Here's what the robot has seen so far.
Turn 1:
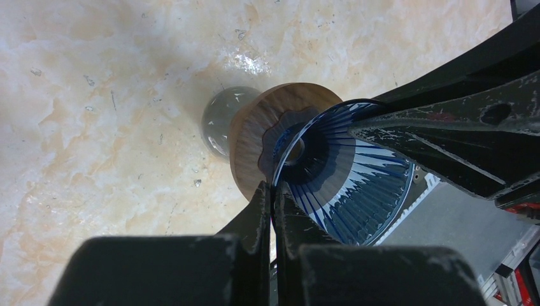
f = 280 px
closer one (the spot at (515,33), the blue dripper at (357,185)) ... spot at (515,33)
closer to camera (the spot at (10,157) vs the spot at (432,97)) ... spot at (432,97)
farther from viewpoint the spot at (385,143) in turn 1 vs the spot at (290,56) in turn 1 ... spot at (290,56) in turn 1
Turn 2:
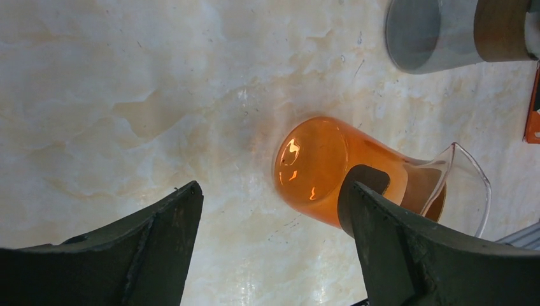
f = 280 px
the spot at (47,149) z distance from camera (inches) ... 6.3
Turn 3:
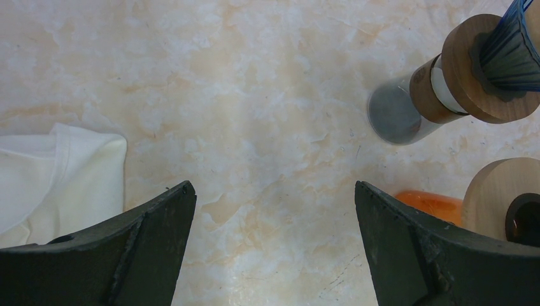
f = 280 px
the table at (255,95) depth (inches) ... 13.3
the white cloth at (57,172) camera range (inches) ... 8.7
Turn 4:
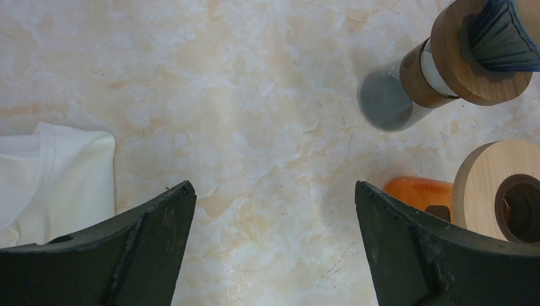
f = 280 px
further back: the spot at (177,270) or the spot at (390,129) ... spot at (390,129)
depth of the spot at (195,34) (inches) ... 13.0
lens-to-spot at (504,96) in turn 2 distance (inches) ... 15.6
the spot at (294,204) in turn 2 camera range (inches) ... 9.7
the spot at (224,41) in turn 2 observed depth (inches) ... 7.5
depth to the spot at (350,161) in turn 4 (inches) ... 13.7
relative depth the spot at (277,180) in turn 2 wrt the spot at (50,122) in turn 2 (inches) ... 3.2
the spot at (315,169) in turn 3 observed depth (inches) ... 13.3
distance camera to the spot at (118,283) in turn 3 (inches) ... 3.0
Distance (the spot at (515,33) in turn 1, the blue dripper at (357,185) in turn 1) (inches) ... 4.6
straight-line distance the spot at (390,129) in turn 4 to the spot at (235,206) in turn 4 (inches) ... 8.9
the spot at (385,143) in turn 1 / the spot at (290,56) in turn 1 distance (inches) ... 8.2
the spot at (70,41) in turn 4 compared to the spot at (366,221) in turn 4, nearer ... spot at (366,221) in turn 4
